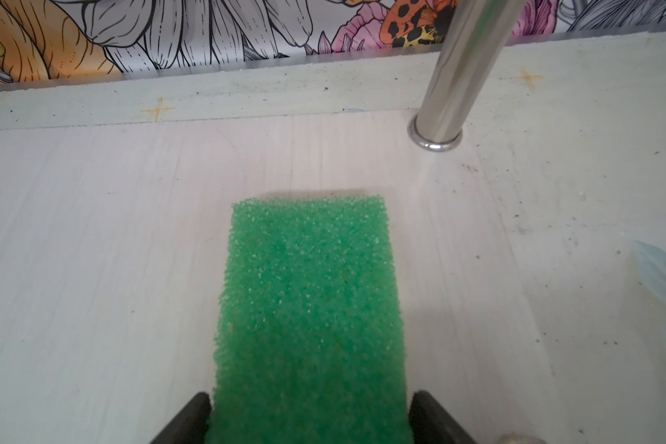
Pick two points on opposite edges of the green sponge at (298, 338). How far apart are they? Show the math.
True span ≈ 6.5 cm
Edges: (215, 338), (403, 338)
Span in the image = 403 − 215 = 188 px
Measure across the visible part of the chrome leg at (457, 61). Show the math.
True span ≈ 2.4 cm
Edges: (440, 53), (487, 76)
Span in the image = √((487 − 440)² + (76 − 53)²) = 52 px
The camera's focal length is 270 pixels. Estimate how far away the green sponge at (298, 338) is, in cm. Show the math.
Distance = focal length × true span ÷ span in the image = 270 × 6.5 ÷ 188 = 9.3 cm
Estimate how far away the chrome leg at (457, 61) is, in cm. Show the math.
Distance = focal length × true span ÷ span in the image = 270 × 2.4 ÷ 52 = 12.5 cm
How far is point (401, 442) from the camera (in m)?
0.081
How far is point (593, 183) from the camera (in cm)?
22.0
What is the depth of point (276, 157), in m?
0.160
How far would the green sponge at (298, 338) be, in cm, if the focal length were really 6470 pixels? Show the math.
Distance = focal length × true span ÷ span in the image = 6470 × 6.5 ÷ 188 = 223.7 cm
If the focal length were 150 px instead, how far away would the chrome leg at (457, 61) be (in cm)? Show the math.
Distance = focal length × true span ÷ span in the image = 150 × 2.4 ÷ 52 = 6.9 cm
